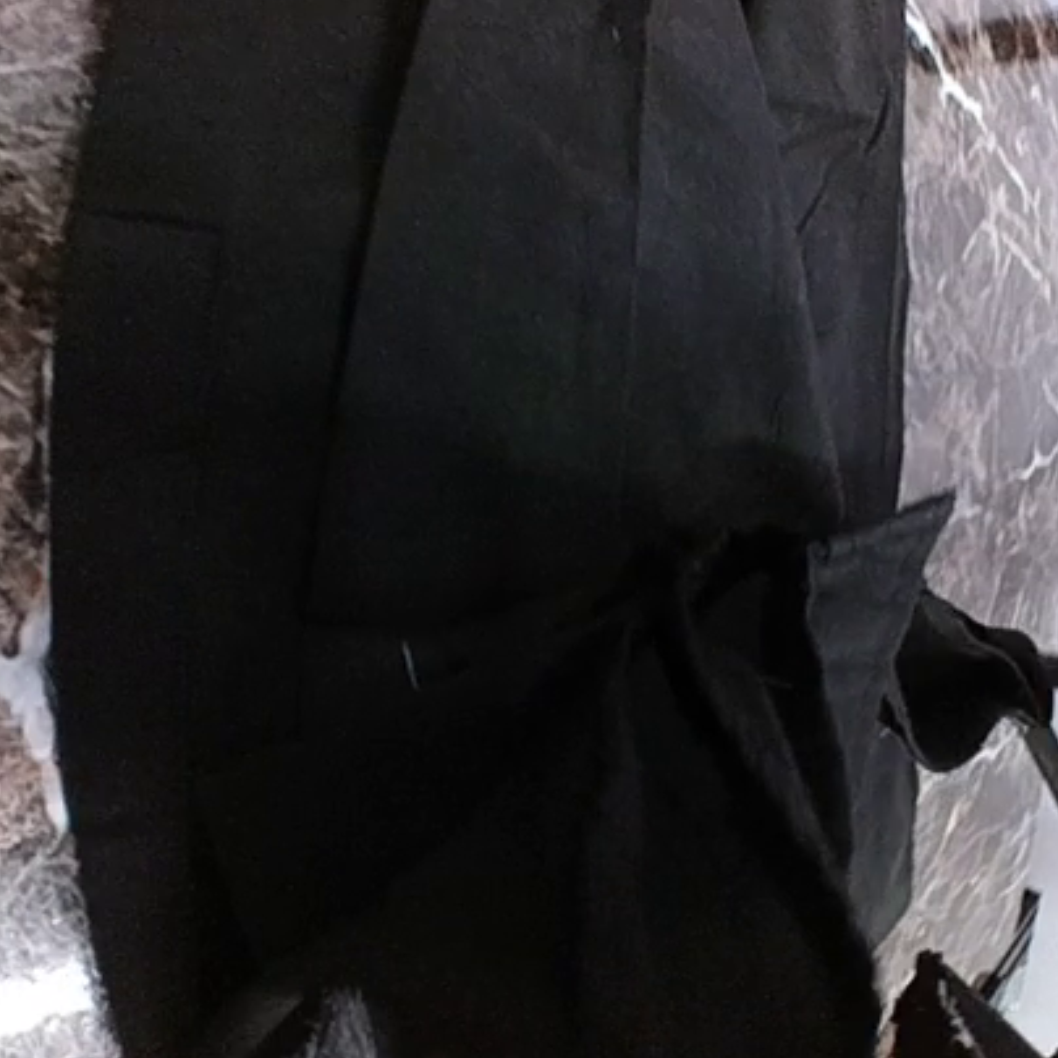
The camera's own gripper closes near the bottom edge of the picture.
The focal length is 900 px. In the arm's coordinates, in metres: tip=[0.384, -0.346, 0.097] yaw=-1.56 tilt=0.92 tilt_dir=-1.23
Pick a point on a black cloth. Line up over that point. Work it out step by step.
Black cloth: pixel (491, 598)
Spot straight below the gripper: (295, 831)
Gap right in the image ~ 0.044 m
Gap up in the image ~ 0.033 m
Image right, in the arm's axes = (cos(yaw), sin(yaw)) = (cos(-1.56), sin(-1.56)) = (0.011, -1.000)
Image up, in the arm's axes = (-sin(yaw), cos(yaw)) = (1.000, 0.011)
Move = gap right * image right + gap up * image up = 0.044 * (0.011, -1.000) + 0.033 * (1.000, 0.011) = (0.033, -0.044) m
Goal = tip + move = (0.384, -0.346) + (0.033, -0.044) = (0.417, -0.390) m
Distance to move = sqrt(0.033**2 + (-0.044)**2) = 0.055 m
Lined up already (within 0.02 m)? 0.055 >= 0.02, so no
